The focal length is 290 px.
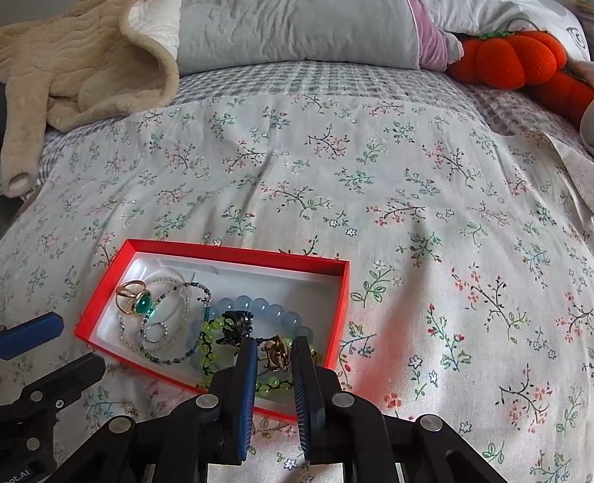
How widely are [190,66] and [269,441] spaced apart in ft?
2.554

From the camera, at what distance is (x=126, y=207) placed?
324mm

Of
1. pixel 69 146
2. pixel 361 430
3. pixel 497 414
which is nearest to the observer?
pixel 361 430

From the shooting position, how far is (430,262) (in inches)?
8.50

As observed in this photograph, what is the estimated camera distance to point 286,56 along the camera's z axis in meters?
0.576

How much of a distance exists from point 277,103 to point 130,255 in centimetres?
30.2

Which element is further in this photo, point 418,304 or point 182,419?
point 418,304

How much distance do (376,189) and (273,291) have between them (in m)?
0.188

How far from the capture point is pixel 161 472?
0.043 m

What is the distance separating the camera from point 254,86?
45.1 cm

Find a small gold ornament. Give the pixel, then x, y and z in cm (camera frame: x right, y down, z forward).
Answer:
(277, 351), at (-1.0, 5.6, 14.0)

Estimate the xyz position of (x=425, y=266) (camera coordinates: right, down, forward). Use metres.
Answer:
(0.103, 0.018, 0.215)

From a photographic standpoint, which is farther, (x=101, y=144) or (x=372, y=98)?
(x=101, y=144)

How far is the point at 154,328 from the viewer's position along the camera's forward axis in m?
0.175

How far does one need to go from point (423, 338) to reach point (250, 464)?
0.140m

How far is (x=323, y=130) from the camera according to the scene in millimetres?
365

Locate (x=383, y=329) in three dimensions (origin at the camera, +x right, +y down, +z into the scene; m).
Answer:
(0.063, 0.062, 0.194)

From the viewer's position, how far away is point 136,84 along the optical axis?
55.3cm
